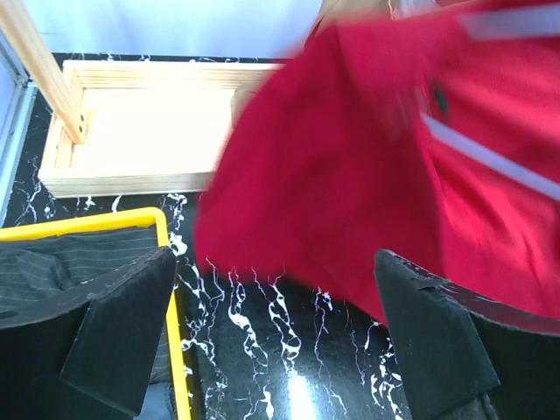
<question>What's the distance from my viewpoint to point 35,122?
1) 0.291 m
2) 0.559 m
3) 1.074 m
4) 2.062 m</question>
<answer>2</answer>
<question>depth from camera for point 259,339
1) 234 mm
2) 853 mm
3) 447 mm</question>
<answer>3</answer>
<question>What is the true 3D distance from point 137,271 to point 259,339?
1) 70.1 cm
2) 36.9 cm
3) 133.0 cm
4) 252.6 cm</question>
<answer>2</answer>
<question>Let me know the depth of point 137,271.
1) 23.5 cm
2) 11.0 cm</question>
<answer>2</answer>
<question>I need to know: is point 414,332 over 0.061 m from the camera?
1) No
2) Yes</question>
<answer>2</answer>
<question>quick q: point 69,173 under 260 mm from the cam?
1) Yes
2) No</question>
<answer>2</answer>
